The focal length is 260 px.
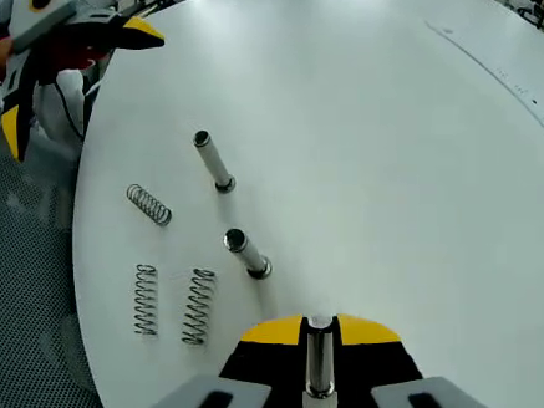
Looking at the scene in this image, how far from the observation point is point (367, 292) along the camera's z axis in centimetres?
15.7

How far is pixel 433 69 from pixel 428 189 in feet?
0.633

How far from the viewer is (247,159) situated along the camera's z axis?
0.727ft

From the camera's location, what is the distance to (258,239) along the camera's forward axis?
0.187 m

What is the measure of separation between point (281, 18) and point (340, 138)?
292mm

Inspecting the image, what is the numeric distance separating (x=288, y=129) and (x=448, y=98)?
18.6 centimetres

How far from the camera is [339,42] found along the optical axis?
298 millimetres

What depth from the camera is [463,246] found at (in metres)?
0.156

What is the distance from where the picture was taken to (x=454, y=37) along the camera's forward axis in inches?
11.55

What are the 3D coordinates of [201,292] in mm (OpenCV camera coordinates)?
(-52, 62, 175)

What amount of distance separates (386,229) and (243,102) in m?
0.187

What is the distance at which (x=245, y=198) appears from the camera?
204 millimetres

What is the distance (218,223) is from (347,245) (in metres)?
0.097

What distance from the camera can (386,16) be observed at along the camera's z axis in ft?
1.107

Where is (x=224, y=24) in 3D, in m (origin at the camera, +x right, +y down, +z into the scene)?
(-0.098, -0.308, 0.377)

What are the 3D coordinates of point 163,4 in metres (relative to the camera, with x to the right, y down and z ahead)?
(-1.523, -2.437, 2.406)

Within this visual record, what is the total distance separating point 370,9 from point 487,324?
19.78 inches

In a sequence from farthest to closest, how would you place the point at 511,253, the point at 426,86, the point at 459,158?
the point at 426,86
the point at 459,158
the point at 511,253

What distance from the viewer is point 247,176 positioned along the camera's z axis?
214mm

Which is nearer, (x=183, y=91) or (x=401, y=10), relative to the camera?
(x=183, y=91)

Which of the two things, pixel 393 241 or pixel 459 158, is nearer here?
pixel 393 241

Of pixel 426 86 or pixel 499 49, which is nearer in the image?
pixel 426 86

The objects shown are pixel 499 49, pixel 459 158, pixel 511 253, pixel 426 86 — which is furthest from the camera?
pixel 499 49
